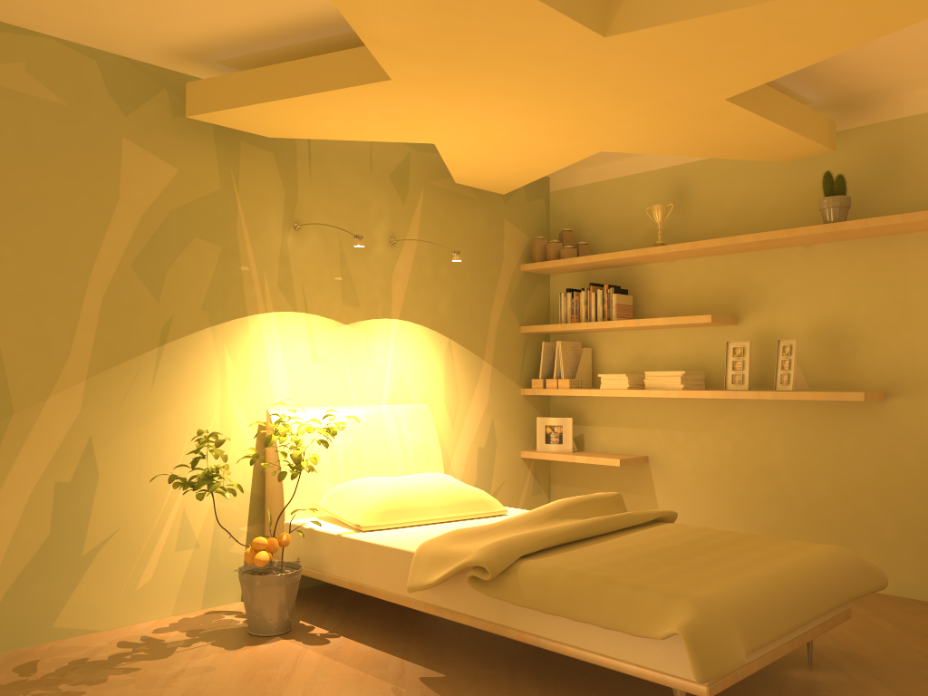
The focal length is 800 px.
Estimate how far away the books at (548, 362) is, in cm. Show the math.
Edges: (549, 341), (545, 379)
Real span ≈ 24.2 cm
Span in the image = √((549 − 545)² + (379 − 341)²) = 38 px
Depth = focal length × real span ÷ span in the image = 800 × 24.2 ÷ 38 = 509.5 cm
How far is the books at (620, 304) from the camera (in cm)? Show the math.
Edges: (617, 286), (618, 319)
Real span ≈ 20.1 cm
Span in the image = √((618 − 617)² + (319 − 286)²) = 33 px
Depth = focal length × real span ÷ span in the image = 800 × 20.1 ÷ 33 = 487.3 cm
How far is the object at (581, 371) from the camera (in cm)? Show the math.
Edges: (583, 347), (583, 388)
Real span ≈ 25.7 cm
Span in the image = 388 − 347 = 41 px
Depth = focal length × real span ÷ span in the image = 800 × 25.7 ÷ 41 = 501.5 cm
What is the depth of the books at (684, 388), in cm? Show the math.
Edges: (645, 388), (704, 388)
Real span ≈ 33.2 cm
Span in the image = 704 − 645 = 59 px
Depth = focal length × real span ÷ span in the image = 800 × 33.2 ÷ 59 = 450.2 cm
